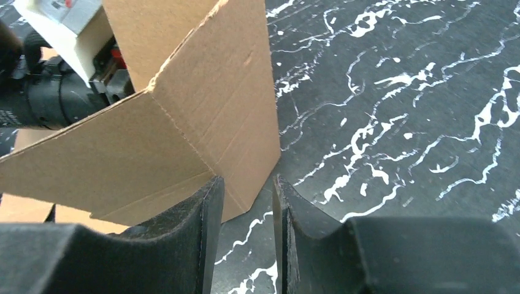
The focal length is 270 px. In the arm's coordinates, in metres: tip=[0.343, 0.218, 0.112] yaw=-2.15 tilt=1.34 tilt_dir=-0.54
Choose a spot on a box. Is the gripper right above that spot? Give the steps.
Box: at (119, 165)
Spot straight below the gripper: (269, 218)
Offset right in the image ≈ -0.052 m
Offset up in the image ≈ -0.001 m
Image right, in the arm's axes = (cos(yaw), sin(yaw)) = (cos(-2.15), sin(-2.15)) = (-0.547, -0.837)
Image up, in the arm's axes = (-sin(yaw), cos(yaw)) = (0.837, -0.547)
Move = offset right × image right + offset up × image up = -0.052 × (-0.547, -0.837) + (-0.001) × (0.837, -0.547) = (0.028, 0.044) m
Target = tip + move = (0.343, 0.218) + (0.028, 0.044) = (0.371, 0.262) m
Distance to move = √(0.028² + 0.044²) = 0.052 m
Lined up (within 0.02 m)? 0.052 ≥ 0.02, so no
